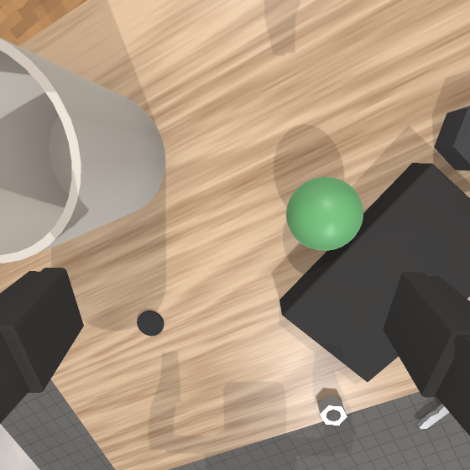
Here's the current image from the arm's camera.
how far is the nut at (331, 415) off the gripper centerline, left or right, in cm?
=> right by 7.0 cm
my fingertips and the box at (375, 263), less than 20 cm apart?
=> yes
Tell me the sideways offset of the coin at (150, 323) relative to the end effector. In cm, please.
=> left by 5.9 cm
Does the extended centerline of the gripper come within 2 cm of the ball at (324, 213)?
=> no
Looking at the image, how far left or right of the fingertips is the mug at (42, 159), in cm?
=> left by 11.3 cm
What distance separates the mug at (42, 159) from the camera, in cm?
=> 17.2 cm
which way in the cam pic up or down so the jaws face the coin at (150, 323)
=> down
